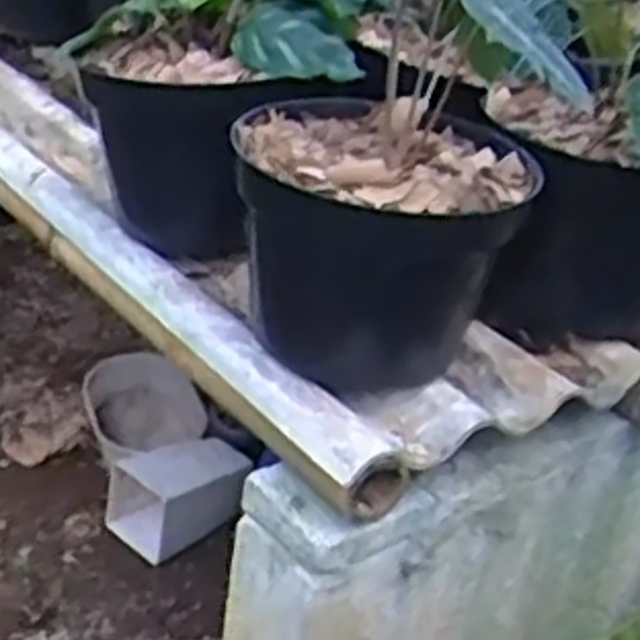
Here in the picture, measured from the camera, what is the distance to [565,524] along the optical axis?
2.616 ft

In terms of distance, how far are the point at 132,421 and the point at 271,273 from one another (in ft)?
2.539

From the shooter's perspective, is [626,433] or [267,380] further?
[626,433]

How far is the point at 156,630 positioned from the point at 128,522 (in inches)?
5.48

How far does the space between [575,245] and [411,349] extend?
13.8cm

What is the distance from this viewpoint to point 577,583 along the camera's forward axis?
2.782ft

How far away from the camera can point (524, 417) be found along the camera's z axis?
698mm

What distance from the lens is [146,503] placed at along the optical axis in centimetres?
115.8

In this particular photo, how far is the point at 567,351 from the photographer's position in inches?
30.38

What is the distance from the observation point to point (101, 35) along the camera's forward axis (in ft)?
2.637

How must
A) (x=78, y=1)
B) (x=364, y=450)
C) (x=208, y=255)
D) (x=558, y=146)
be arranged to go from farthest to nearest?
1. (x=78, y=1)
2. (x=208, y=255)
3. (x=558, y=146)
4. (x=364, y=450)

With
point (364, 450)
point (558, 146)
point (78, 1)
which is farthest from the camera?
point (78, 1)

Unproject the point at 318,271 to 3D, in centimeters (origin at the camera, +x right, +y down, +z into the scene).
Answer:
(-0.1, -2.7, 64.4)

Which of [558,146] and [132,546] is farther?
[132,546]

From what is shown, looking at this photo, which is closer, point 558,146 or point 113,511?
point 558,146

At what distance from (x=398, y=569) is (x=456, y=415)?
3.85 inches

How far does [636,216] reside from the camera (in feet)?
2.428

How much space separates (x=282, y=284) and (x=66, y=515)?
644mm

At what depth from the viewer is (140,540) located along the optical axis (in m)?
1.170

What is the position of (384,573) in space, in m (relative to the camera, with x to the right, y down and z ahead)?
(0.038, 0.147, 0.665)

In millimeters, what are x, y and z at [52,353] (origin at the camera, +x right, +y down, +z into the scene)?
(-360, 45, 1524)

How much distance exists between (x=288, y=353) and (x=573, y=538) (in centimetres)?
26.9

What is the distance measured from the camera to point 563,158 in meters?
0.699
